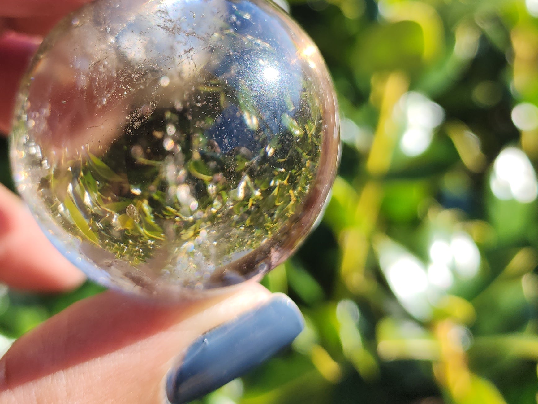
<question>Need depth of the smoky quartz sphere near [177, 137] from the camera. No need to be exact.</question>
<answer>~10 cm</answer>
